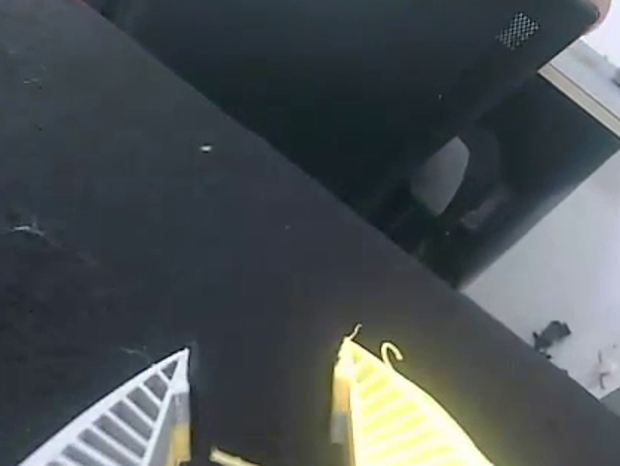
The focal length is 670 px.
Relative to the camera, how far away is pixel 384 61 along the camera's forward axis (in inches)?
27.97

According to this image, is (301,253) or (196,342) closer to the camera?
(196,342)

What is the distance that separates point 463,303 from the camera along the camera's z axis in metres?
0.493

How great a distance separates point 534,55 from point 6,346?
565 millimetres

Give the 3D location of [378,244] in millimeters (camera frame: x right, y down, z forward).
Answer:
(49, 8, 483)

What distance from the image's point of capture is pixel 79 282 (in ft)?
0.982

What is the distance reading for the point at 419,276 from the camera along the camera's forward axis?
484 millimetres

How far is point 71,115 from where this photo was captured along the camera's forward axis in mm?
386

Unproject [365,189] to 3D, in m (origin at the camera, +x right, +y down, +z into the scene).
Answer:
(0.071, -0.056, 0.870)

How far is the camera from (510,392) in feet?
1.476

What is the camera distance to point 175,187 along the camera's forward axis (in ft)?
1.287

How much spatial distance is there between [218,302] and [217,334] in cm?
2.3

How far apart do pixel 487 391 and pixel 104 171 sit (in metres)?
0.271

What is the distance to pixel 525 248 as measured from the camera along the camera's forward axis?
81.04 inches

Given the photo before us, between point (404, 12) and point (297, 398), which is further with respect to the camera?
point (404, 12)

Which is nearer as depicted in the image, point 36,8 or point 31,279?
point 31,279

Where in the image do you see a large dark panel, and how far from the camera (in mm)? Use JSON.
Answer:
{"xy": [321, 51], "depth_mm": 721}

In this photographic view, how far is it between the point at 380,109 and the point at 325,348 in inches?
17.50
